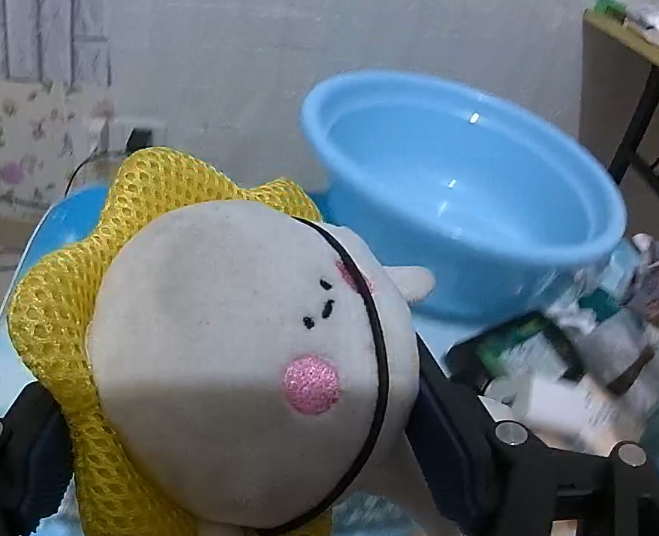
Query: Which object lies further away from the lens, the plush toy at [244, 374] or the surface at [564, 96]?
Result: surface at [564, 96]
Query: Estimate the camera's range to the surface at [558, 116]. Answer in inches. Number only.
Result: 34.3
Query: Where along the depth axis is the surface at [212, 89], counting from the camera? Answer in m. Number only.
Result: 0.755
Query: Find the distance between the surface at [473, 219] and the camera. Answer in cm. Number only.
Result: 41.1
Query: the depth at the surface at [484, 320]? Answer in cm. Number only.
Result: 31.1
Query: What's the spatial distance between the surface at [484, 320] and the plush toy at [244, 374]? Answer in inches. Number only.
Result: 10.4
